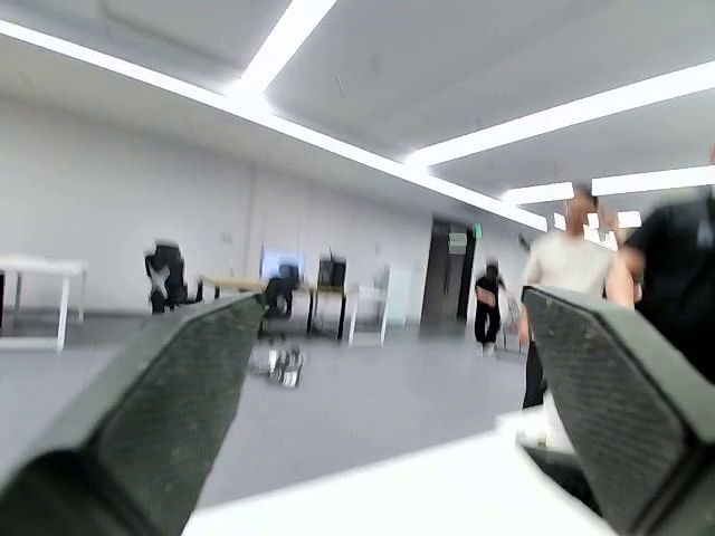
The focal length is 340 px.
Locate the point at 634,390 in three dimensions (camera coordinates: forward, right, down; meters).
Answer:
(0.057, 0.045, 0.018)

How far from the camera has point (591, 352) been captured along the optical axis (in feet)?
0.22

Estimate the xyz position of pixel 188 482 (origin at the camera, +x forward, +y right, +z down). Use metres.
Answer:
(0.065, -0.035, 0.038)

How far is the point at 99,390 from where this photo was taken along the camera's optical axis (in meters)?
0.05

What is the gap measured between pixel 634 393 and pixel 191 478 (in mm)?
82

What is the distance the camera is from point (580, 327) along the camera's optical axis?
0.07 m

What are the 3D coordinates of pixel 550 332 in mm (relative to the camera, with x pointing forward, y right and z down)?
(81, 43, 11)

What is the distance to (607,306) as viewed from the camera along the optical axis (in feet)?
0.23

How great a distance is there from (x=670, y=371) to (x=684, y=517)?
0.02 meters

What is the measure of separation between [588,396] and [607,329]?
15mm

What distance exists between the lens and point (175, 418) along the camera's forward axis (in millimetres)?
61

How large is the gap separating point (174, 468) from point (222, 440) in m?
0.02

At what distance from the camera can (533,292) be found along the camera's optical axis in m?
0.09

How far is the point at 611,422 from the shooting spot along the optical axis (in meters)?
0.06

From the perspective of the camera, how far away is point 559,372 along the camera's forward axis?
7.8cm

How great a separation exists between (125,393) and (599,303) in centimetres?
9.0

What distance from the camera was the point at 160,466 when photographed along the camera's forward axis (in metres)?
0.06
